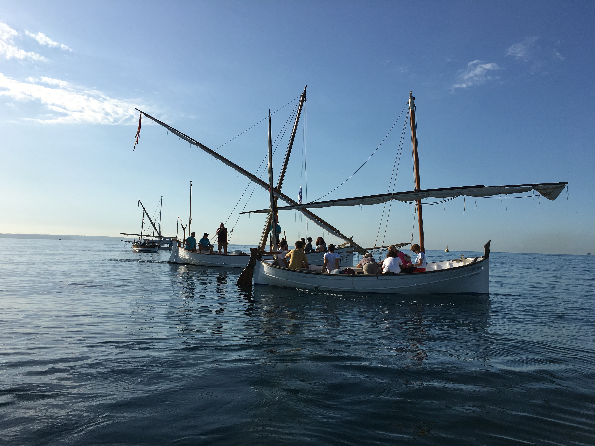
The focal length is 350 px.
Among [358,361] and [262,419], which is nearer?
[262,419]

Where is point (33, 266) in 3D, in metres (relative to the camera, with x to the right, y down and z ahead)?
(-21.54, 3.57, 28.30)

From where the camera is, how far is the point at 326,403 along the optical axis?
423 centimetres

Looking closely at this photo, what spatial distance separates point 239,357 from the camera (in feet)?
19.6

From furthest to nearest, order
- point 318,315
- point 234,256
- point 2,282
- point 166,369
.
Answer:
point 234,256 → point 2,282 → point 318,315 → point 166,369

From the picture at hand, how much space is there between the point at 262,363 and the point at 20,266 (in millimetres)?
31641

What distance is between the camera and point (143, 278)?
67.5 ft

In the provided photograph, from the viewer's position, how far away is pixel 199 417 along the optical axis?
149 inches

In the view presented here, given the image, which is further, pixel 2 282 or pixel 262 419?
pixel 2 282

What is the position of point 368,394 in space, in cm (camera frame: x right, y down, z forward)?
(93, 226, 457)

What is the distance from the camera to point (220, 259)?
30.1m

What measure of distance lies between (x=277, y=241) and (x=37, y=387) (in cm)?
1526

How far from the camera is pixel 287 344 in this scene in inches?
273

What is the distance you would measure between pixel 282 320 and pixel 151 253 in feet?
214

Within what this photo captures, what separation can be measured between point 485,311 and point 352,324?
18.5ft

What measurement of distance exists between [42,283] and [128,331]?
12.6 m

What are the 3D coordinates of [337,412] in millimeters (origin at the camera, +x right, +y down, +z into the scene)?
(459, 2190, 4000)

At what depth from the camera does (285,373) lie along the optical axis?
5227 millimetres

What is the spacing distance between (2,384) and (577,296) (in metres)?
22.7

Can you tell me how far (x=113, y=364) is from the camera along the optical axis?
5.42 meters

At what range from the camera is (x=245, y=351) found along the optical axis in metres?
6.34

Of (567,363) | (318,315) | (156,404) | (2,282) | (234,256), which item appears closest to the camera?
(156,404)
